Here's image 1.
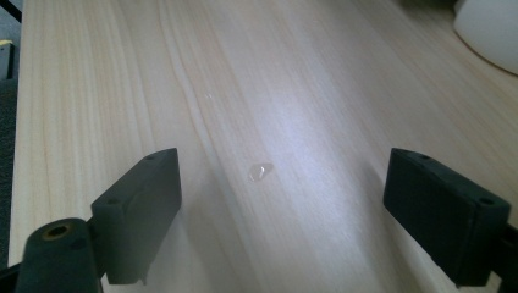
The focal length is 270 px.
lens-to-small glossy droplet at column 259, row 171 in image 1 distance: 11 cm.
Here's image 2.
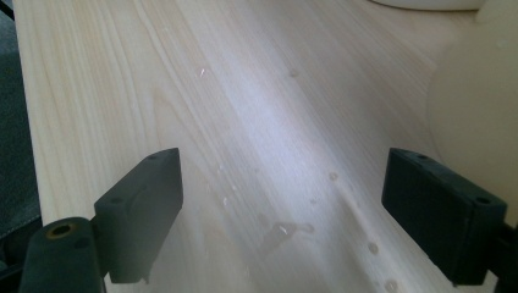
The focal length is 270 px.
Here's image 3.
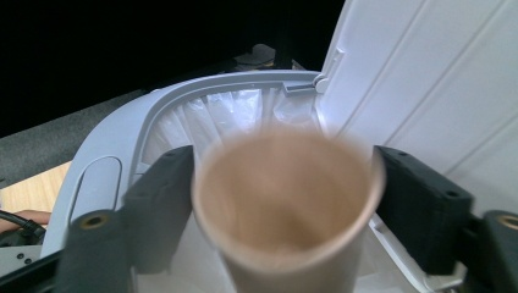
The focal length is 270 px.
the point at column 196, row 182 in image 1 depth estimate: 11 cm.
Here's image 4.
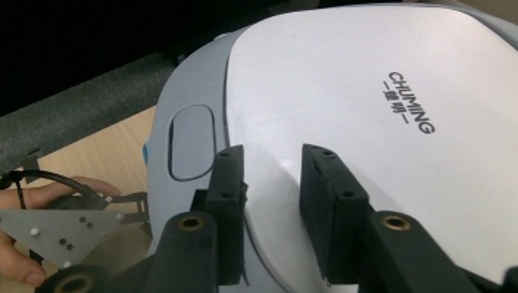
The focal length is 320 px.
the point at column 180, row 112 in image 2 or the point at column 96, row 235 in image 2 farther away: The point at column 180, row 112 in image 2.
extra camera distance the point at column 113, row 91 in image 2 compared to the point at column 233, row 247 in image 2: 4 cm.
